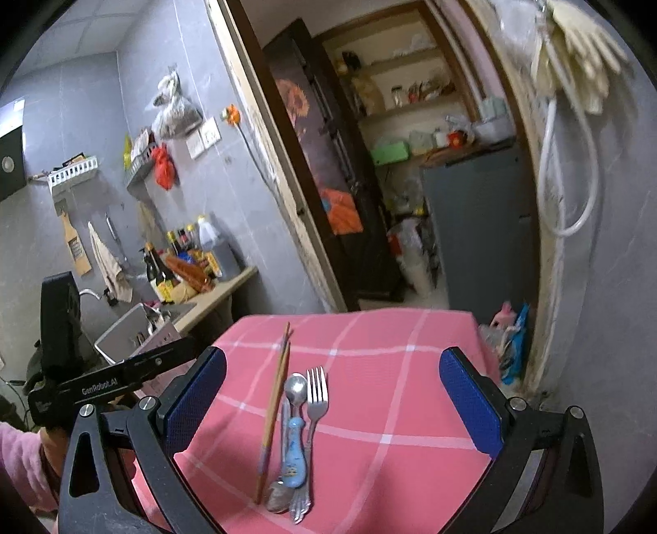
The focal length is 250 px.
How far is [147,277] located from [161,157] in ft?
1.649

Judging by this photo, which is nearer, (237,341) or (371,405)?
(371,405)

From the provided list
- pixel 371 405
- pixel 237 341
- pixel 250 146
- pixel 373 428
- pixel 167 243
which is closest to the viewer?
pixel 373 428

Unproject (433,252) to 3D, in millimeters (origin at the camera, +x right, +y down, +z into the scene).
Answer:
(671, -157, 1555)

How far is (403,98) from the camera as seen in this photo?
140.6cm

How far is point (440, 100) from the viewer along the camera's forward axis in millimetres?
1355

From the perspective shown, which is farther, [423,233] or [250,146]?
[423,233]

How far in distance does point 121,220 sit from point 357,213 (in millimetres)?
1297

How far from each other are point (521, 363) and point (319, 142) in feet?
5.033

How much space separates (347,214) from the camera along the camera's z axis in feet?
4.989

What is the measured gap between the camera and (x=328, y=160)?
1.394 metres

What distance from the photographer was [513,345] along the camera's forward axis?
0.778m

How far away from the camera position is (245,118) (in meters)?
0.616

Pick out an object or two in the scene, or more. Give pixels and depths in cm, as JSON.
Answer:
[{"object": "fork", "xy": [317, 397], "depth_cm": 25.8}, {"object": "steel spoon", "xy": [297, 388], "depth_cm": 26.9}, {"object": "blue-handled utensil", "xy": [294, 452], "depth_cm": 19.3}, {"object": "white perforated utensil holder", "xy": [127, 333], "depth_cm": 29.3}, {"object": "pink checked tablecloth", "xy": [394, 349], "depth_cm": 27.0}]

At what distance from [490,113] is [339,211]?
106.1cm

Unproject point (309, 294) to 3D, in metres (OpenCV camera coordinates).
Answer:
(-0.069, 0.059, 0.850)

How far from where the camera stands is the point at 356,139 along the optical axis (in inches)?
54.82

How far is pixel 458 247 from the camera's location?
0.910 meters
